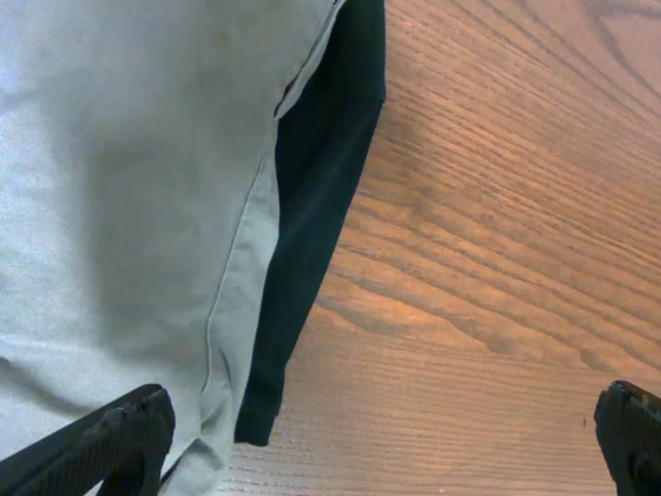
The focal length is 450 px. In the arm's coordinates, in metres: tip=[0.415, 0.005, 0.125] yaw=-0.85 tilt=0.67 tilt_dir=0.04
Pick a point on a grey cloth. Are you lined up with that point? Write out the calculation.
Grey cloth: pixel (114, 104)
Going straight down, the gripper lands at: (265, 332)
Offset right in the image: about -0.062 m
Offset up in the image: about 0.090 m
Image right, in the arm's axes = (cos(yaw), sin(yaw)) = (cos(-0.85), sin(-0.85)) = (0.660, -0.751)
Image up, in the arm's axes = (-sin(yaw), cos(yaw)) = (0.751, 0.660)
Move = offset right * image right + offset up * image up = -0.062 * (0.660, -0.751) + 0.090 * (0.751, 0.660) = (0.027, 0.106) m
Goal = tip + move = (0.415, 0.005) + (0.027, 0.106) = (0.442, 0.111) m
Length of the move = sqrt(0.027^2 + 0.106^2) = 0.109 m
Lined up (within 0.02 m)? 0.109 >= 0.02, so no
